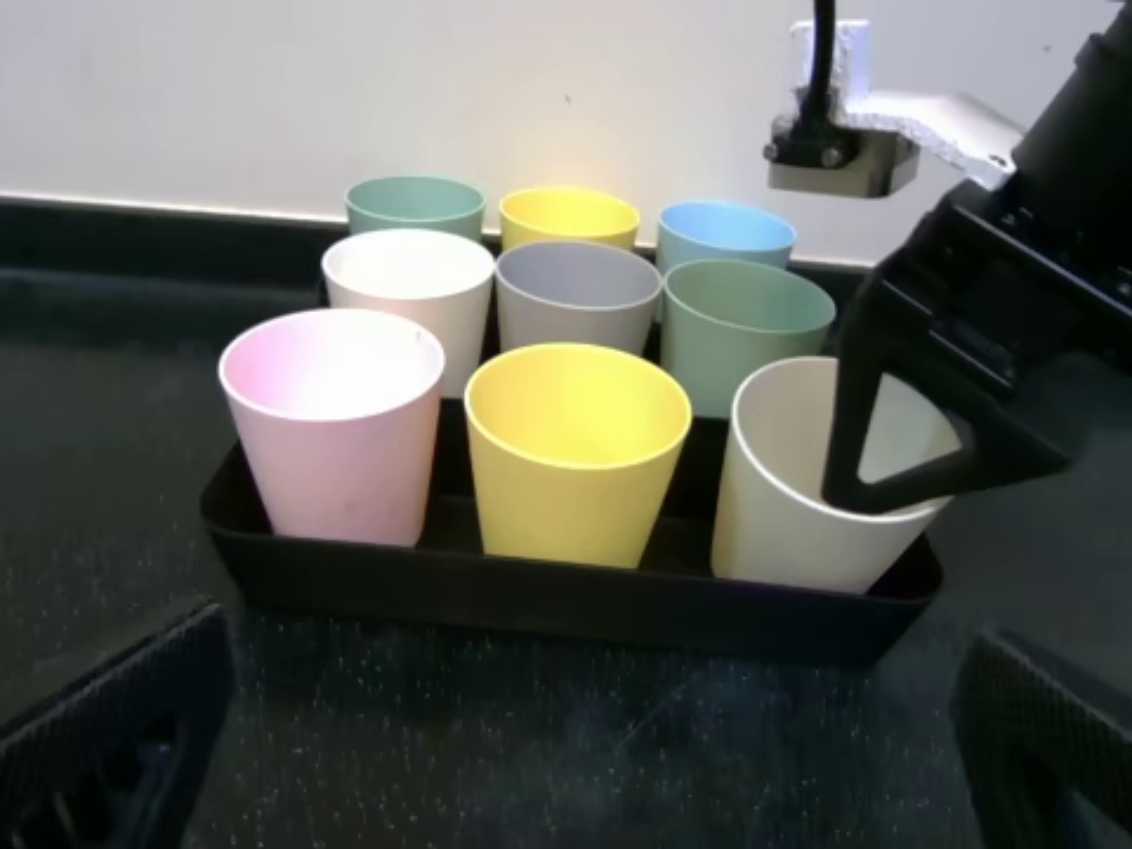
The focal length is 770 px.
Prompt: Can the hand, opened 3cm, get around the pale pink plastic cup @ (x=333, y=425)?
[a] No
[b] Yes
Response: [a] No

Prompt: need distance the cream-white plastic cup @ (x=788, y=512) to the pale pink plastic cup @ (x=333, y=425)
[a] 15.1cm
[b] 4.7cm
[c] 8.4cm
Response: [a] 15.1cm

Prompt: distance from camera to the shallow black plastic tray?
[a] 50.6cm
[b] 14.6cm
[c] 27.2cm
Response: [c] 27.2cm

